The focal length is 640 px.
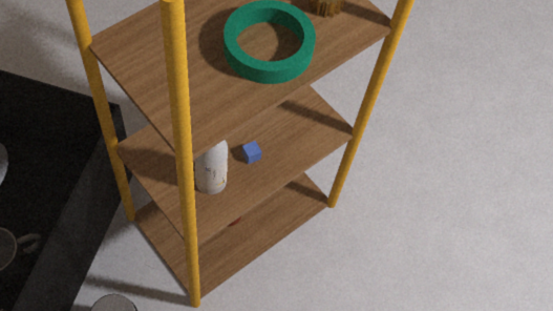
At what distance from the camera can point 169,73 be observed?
501mm

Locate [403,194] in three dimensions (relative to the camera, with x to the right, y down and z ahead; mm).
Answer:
(231, 72, 1192)

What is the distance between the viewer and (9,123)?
1.139m

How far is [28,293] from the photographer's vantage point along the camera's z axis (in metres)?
0.836

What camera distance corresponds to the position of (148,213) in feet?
3.666

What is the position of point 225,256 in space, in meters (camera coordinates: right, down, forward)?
(-0.089, 0.174, 1.091)

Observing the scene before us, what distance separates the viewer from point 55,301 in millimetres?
945

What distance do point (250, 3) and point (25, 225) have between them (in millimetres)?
630

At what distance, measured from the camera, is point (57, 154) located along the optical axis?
3.827ft

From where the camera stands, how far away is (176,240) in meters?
1.098

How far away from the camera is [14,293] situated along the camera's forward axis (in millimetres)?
1031

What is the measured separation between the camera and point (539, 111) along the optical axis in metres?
1.313

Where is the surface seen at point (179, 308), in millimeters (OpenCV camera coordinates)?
(-160, 253, 1049)
